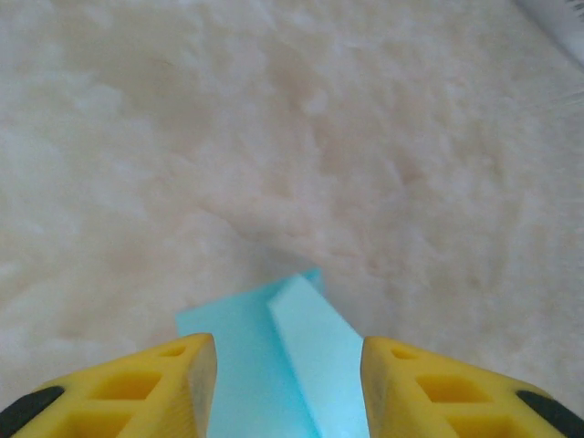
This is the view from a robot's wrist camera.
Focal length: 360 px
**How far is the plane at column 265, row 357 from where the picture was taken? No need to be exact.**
Roughly 21 cm from the viewpoint.

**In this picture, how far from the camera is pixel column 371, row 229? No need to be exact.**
That's 27 cm.

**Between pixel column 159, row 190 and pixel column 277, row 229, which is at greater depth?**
Pixel column 277, row 229 sits farther back.

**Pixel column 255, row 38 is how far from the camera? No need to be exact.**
Close to 22 cm.

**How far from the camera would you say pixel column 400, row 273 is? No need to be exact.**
That's 29 cm.

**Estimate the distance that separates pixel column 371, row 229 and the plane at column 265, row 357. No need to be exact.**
Around 12 cm.

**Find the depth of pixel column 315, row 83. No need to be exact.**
The camera is 24 cm from pixel column 315, row 83.

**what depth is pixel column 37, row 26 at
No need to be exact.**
It's about 15 cm away.

